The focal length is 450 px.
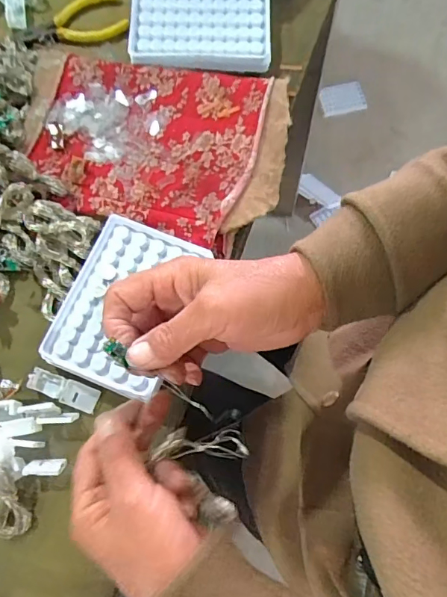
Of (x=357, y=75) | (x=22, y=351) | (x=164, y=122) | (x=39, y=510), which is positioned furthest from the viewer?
(x=357, y=75)

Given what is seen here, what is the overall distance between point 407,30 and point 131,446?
4.696 feet

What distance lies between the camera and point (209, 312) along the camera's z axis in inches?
9.90

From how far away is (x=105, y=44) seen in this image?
47.2 cm

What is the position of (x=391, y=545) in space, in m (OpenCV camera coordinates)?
(0.077, 0.113, 0.194)

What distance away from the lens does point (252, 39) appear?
44.3cm

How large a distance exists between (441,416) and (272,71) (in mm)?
355

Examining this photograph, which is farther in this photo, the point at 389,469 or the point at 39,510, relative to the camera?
the point at 39,510

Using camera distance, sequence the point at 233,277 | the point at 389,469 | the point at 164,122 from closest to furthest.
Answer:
1. the point at 389,469
2. the point at 233,277
3. the point at 164,122

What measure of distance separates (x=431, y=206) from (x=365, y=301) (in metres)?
0.07

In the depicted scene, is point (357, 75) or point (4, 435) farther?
point (357, 75)

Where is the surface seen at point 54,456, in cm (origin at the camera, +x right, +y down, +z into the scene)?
(-13.0, 12.3, 34.9)

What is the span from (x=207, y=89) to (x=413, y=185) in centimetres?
23.4

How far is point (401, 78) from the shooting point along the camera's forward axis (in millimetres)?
1301

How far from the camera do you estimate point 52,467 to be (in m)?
0.34

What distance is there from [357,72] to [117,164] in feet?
3.67

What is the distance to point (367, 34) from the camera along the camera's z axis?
1.29m

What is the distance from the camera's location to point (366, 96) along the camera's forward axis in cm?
128.9

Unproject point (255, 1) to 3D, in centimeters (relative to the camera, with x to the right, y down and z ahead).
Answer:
(3.1, -27.6, 45.3)

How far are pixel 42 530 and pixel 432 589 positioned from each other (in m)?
0.28

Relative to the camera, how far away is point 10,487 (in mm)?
327

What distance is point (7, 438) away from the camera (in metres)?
0.34

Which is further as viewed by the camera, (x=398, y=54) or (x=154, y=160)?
(x=398, y=54)
